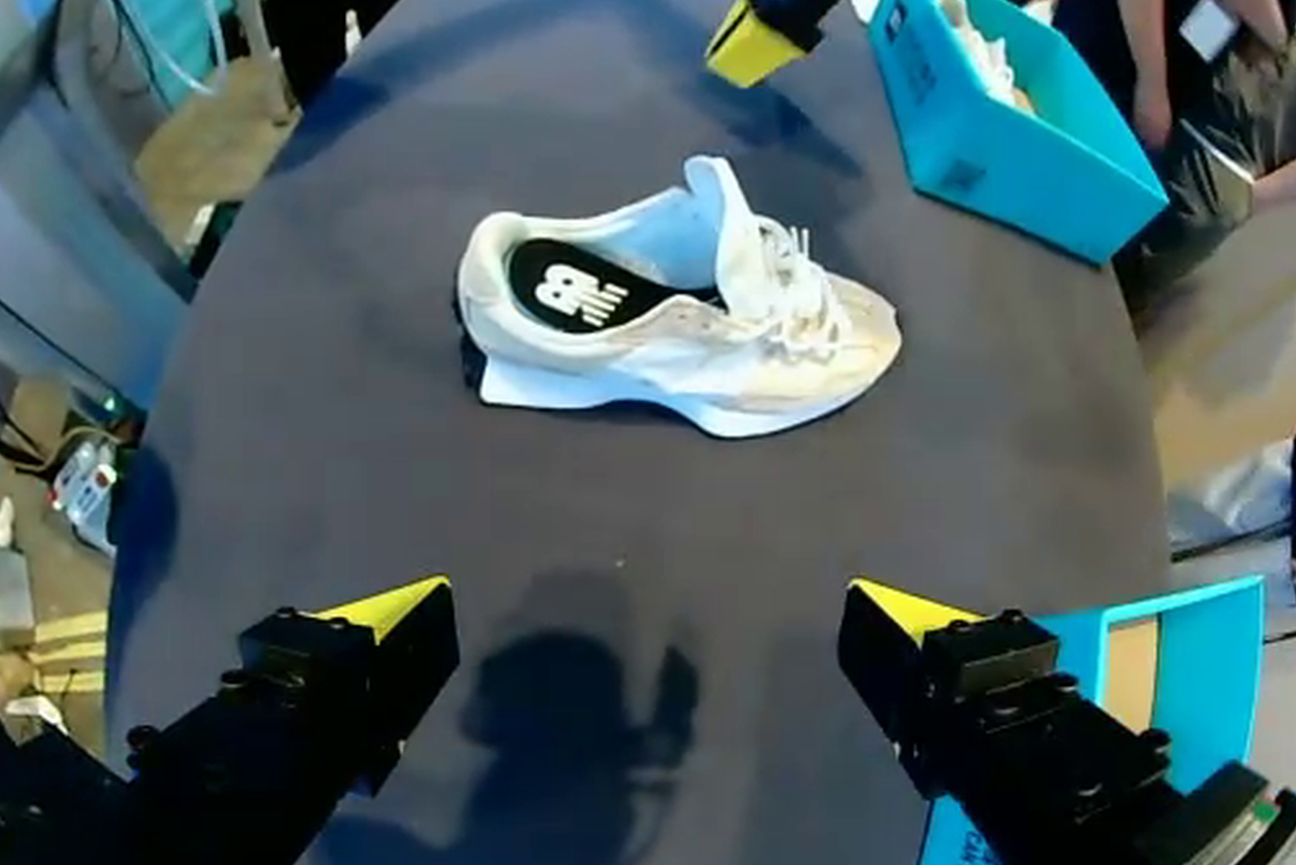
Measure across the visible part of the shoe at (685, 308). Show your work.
Physical size ≈ 21.5 cm
Edges: (483, 367), (824, 269)
Apparent size = √((824 − 483)² + (367 − 269)²) = 355 px
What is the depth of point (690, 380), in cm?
31.3
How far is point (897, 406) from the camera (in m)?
0.38
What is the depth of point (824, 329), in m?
0.31
